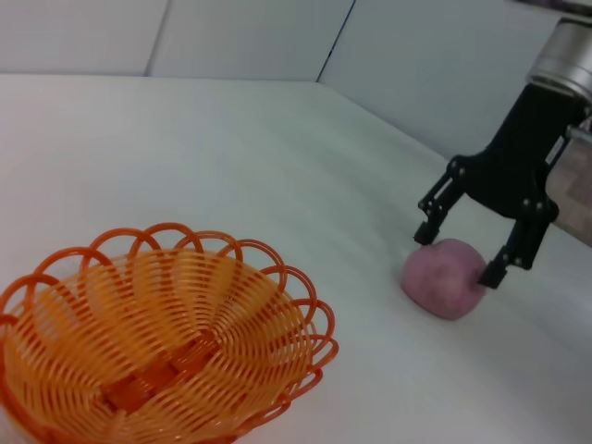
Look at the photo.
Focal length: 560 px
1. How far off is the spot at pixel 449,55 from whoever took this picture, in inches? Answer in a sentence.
Measured from the camera, the spot at pixel 449,55 is 31.8 inches away.
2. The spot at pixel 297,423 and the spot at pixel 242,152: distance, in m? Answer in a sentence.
The straight-line distance between the spot at pixel 297,423 and the spot at pixel 242,152 is 0.319 meters.
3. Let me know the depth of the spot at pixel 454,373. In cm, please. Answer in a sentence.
The spot at pixel 454,373 appears at a camera distance of 38.8 centimeters.
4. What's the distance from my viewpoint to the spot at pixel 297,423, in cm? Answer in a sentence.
The range from the camera to the spot at pixel 297,423 is 29.5 centimeters.
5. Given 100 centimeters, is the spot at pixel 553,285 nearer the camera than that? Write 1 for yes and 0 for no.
1
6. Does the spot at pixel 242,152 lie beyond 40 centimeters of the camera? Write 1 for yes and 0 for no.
1
